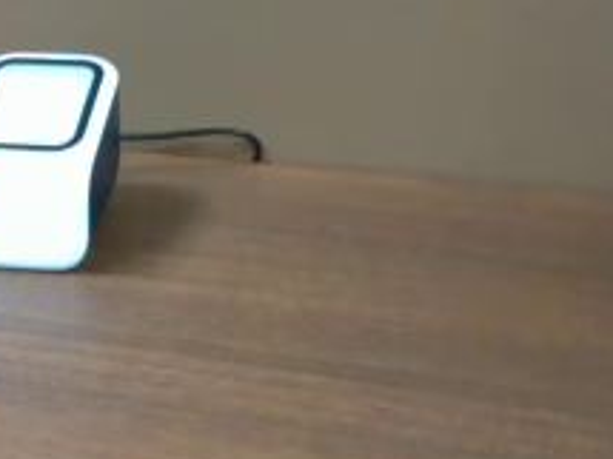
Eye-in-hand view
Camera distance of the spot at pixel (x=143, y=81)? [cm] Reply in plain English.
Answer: Maybe 63.0 centimetres.
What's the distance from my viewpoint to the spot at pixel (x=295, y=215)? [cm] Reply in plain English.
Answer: 57.7 centimetres.
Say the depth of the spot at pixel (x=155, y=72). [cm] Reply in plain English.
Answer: I'd estimate 62.7 centimetres.
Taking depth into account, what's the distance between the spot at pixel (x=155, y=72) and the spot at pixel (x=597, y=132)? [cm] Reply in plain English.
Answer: Around 29.4 centimetres.
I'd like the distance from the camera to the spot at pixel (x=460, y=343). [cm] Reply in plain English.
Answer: Around 46.2 centimetres.
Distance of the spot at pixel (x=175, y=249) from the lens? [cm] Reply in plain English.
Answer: 53.4 centimetres, roughly.
